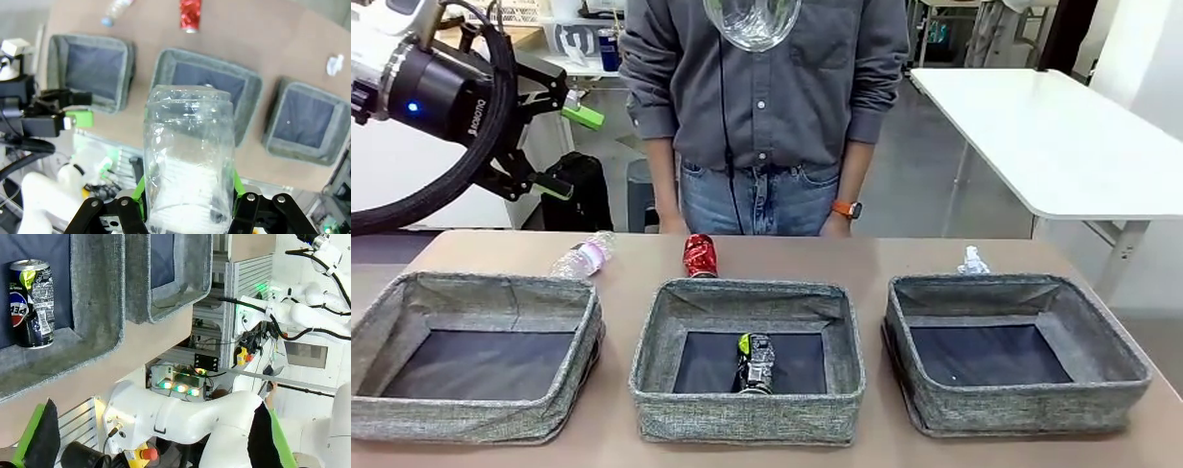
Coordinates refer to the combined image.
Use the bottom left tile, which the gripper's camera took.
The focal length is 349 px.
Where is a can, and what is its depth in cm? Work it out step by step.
Position in the image: (31, 303)
Edges: (29, 260), (33, 348)
Size in the image = sqrt((33 - 29)^2 + (348 - 260)^2) = 88 px
Real size ≈ 11.4 cm
Depth = focal length * real size / size in the image = 349 * 11.4 / 88 = 45.2 cm
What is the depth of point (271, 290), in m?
2.343
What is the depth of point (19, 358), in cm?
46.9
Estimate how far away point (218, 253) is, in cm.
171.9
